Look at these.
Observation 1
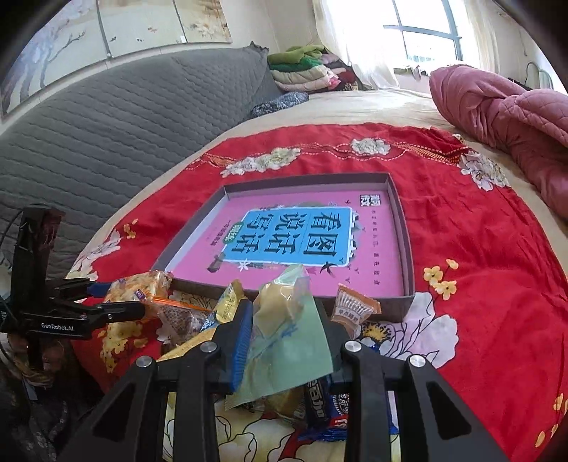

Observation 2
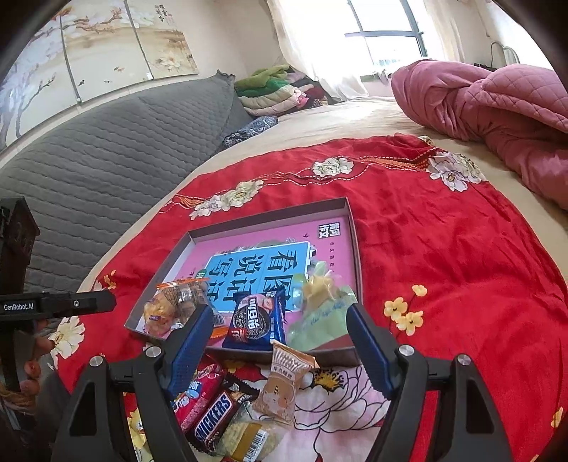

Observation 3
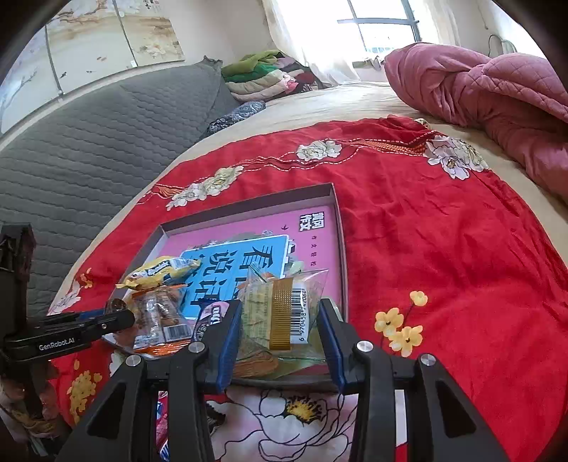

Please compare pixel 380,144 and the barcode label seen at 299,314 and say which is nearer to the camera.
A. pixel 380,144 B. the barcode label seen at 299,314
B. the barcode label seen at 299,314
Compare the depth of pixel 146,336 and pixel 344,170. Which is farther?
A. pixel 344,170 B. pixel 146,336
A. pixel 344,170
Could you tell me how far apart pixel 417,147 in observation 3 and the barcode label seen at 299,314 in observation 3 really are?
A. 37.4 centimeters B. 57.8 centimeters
A. 37.4 centimeters
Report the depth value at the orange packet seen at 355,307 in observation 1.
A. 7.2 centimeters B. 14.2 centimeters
B. 14.2 centimeters
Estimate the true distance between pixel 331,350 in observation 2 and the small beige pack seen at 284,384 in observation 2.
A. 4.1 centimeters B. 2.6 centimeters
A. 4.1 centimeters
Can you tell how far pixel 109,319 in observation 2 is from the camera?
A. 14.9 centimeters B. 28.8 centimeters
B. 28.8 centimeters
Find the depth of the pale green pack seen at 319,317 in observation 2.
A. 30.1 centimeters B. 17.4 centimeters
B. 17.4 centimeters
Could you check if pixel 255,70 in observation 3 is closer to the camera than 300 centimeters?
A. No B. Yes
B. Yes
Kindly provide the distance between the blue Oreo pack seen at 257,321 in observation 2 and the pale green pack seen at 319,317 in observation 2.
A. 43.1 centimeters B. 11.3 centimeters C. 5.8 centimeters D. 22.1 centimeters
C. 5.8 centimeters
